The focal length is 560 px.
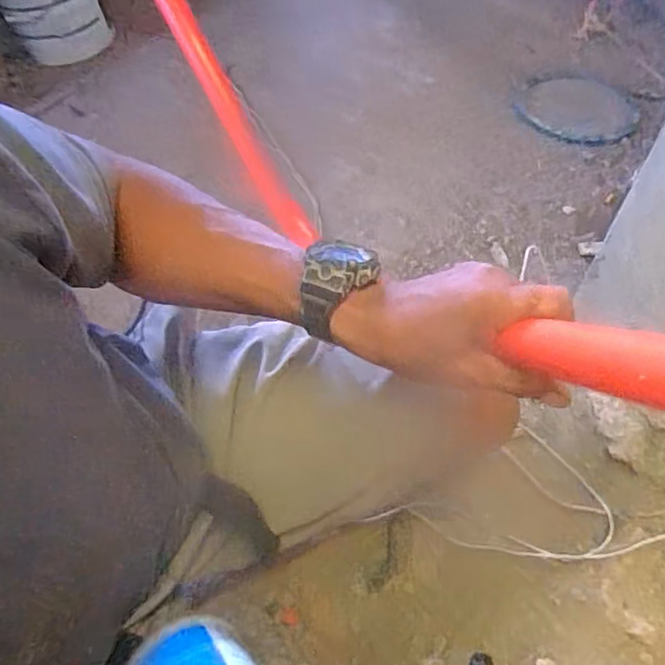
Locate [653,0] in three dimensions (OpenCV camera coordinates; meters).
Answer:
(0.885, -0.916, 1.510)

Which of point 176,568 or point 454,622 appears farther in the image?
point 454,622

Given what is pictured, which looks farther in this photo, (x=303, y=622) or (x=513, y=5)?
(x=513, y=5)

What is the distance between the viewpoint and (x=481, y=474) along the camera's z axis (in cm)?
78.5

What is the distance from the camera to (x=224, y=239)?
39.9cm

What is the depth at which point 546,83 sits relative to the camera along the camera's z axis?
146.6cm

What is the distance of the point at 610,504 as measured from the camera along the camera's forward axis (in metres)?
0.762

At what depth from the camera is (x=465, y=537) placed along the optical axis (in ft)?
2.530

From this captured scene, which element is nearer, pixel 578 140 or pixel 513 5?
pixel 578 140

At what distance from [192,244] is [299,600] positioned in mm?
565

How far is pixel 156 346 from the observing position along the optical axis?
0.589 m

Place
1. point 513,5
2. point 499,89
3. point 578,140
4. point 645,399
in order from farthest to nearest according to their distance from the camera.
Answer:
point 513,5 > point 499,89 > point 578,140 > point 645,399

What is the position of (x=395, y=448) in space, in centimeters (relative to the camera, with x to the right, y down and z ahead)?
(6.2, 11.4, 55.3)

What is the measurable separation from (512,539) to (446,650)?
0.545 ft

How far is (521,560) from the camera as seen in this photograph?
0.750 m

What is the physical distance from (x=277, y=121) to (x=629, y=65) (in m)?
0.987

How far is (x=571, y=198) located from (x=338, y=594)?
36.50 inches

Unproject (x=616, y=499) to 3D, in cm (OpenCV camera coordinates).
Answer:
(39.0, 22.9, 76.1)

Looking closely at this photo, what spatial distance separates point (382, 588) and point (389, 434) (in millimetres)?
328

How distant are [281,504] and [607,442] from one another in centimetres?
47.0

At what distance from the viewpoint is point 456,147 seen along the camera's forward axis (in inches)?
51.89

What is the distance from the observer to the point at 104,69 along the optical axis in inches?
62.39

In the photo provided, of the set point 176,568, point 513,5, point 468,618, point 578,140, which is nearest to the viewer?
point 176,568
